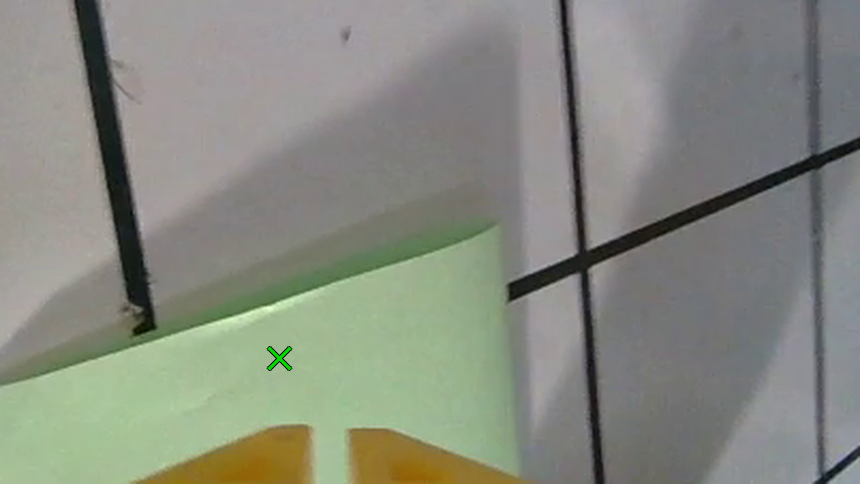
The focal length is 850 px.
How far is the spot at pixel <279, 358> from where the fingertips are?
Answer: 5.0 cm
